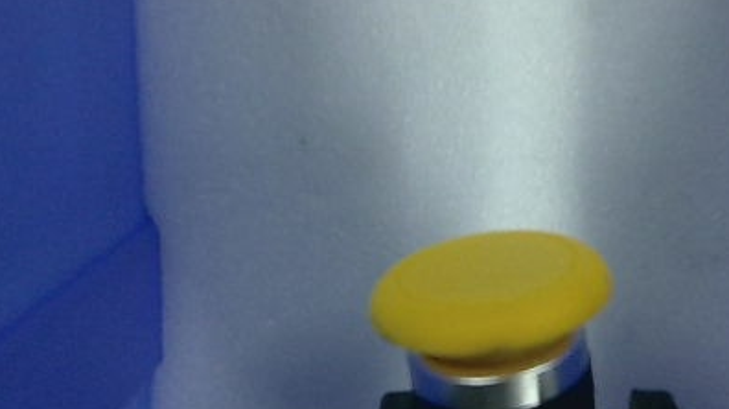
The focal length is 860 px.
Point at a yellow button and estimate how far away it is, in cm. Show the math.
Pixel: (494, 297)
Edge pixels: (370, 306), (609, 289)
Span in pixels = sqrt((609 - 370)^2 + (306 - 289)^2) = 240 px
Real span: about 4.1 cm
Distance from the camera = focal length * real span / span in pixels = 860 * 4.1 / 240 = 14.7 cm
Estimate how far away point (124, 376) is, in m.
0.172
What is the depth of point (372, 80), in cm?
18.7
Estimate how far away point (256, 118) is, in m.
0.186
